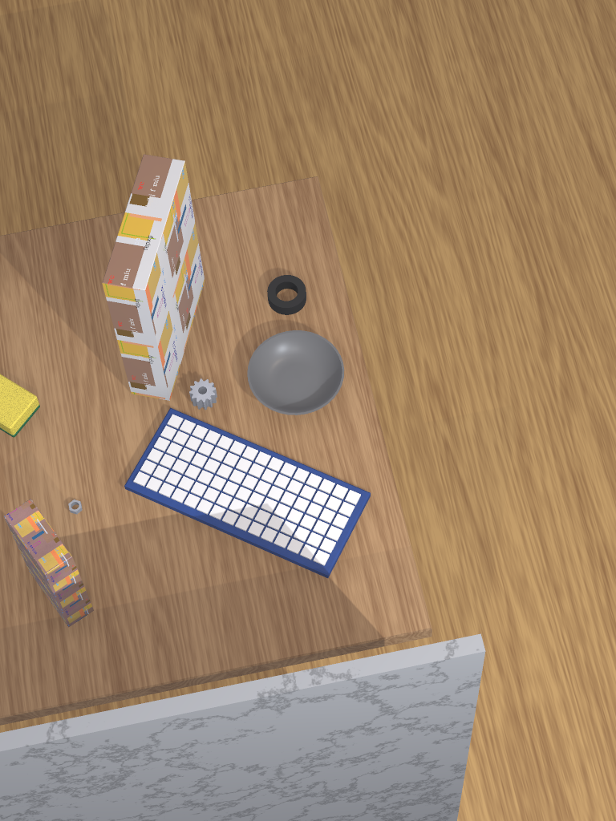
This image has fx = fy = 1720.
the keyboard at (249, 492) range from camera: 2.27 m
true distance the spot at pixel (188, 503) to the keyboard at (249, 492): 0.08 m
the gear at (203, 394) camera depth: 2.36 m
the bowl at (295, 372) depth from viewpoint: 2.37 m
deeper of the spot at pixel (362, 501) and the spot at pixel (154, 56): the spot at pixel (154, 56)
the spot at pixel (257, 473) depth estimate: 2.28 m
